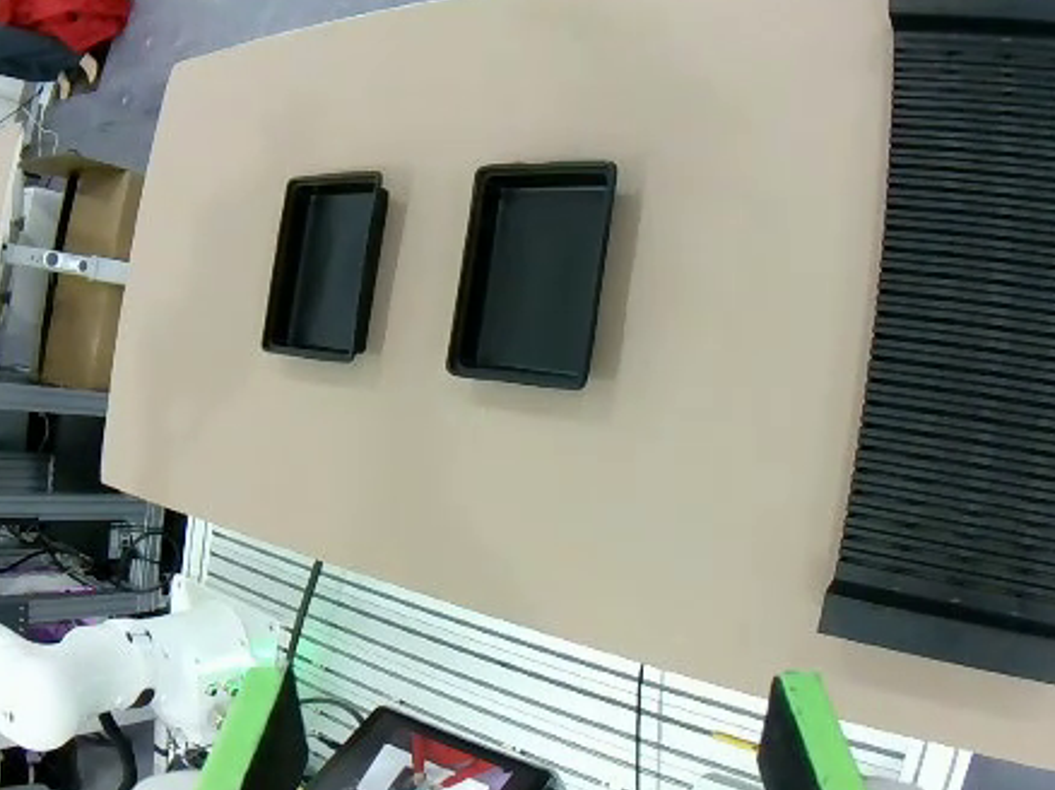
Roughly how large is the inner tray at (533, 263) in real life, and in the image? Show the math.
Real size ≈ 19.0 cm
Edges: (516, 381), (548, 165)
Size in the image = sqrt((548 - 516)^2 + (381 - 165)^2) = 218 px
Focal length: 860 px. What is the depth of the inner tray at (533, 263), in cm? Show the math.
Depth = focal length * real size / size in the image = 860 * 19.0 / 218 = 75.0 cm
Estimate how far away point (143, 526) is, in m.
2.259
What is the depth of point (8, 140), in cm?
166.4
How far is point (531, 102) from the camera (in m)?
0.752
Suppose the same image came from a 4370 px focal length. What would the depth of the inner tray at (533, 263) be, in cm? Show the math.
Depth = focal length * real size / size in the image = 4370 * 19.0 / 218 = 380.9 cm
